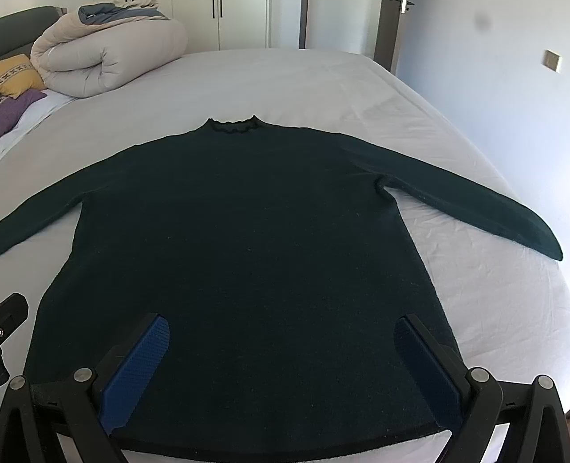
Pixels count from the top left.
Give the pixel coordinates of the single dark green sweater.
x=245, y=236

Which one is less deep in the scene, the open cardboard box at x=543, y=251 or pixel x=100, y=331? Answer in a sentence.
This image doesn't seem to have an open cardboard box in it.

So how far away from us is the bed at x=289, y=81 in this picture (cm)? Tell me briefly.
Close to 99.1cm.

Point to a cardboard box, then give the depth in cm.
This image doesn't seem to have a cardboard box in it.

